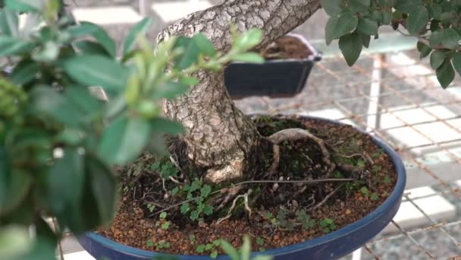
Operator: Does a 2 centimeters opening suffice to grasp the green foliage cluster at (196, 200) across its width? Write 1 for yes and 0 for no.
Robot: 0
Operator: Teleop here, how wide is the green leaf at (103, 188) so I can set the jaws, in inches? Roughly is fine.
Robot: about 1 inch
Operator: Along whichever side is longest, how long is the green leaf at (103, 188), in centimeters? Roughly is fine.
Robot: about 4 centimeters
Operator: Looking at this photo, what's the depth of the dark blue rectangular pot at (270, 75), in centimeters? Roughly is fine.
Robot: about 148 centimeters
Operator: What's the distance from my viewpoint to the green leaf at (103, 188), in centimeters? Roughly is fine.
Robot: about 66 centimeters
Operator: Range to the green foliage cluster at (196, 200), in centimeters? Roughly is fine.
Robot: about 106 centimeters
